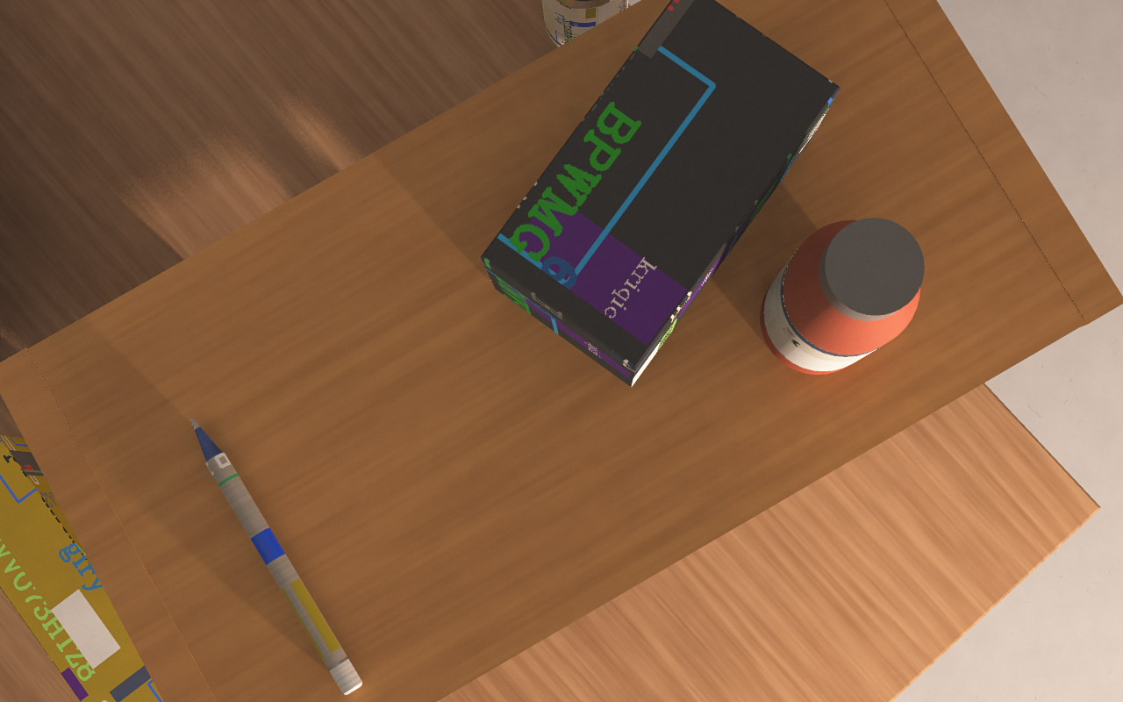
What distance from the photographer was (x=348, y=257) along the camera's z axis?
22.83 inches

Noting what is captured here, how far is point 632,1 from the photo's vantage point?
191.8 cm

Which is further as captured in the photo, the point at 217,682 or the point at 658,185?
the point at 217,682

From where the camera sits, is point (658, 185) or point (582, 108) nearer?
point (658, 185)

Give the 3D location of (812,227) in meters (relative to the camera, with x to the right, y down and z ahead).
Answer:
(0.097, -0.048, 0.576)

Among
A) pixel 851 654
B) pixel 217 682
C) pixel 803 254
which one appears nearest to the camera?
pixel 803 254

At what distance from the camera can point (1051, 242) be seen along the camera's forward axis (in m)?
0.573

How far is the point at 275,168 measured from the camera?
118.1cm

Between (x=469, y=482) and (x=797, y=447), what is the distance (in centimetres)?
12.5

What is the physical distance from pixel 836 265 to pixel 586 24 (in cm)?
68.7

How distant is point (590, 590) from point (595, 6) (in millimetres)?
606

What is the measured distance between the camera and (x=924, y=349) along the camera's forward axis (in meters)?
0.570

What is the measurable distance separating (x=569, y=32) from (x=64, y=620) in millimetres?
561

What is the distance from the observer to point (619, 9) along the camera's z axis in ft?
3.630

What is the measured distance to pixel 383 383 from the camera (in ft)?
1.884

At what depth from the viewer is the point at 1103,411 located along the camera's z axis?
1847 millimetres

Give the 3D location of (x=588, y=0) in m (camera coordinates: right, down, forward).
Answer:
(0.019, -0.250, 1.064)
